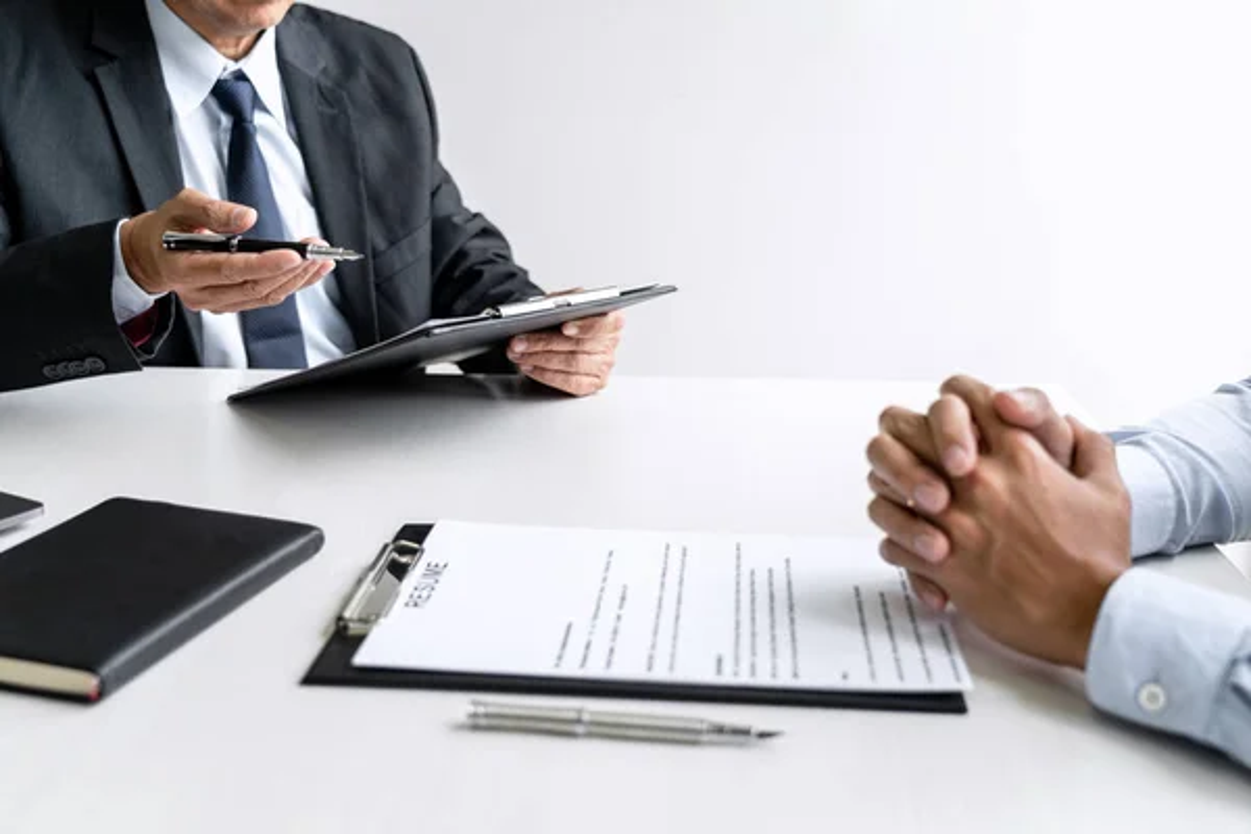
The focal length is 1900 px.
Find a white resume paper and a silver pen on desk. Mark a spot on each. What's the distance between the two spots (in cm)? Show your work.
White resume paper: pixel (666, 609), depth ≈ 92.2 cm
Silver pen on desk: pixel (609, 726), depth ≈ 83.2 cm
Difference in the image plane ≈ 5.0 cm
Depth difference = 92.2 - 83.2 = 9.0 cm
Total distance = sqrt(difference in the image plane^2 + depth difference^2) = sqrt(5.0^2 + 9.0^2) = 10.3 cm
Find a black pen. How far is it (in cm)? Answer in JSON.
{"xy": [251, 247], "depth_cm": 118.7}
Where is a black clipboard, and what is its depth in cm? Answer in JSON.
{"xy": [557, 687], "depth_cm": 86.1}
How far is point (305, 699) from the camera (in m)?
0.859
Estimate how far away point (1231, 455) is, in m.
1.052
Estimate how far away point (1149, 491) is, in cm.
100.1
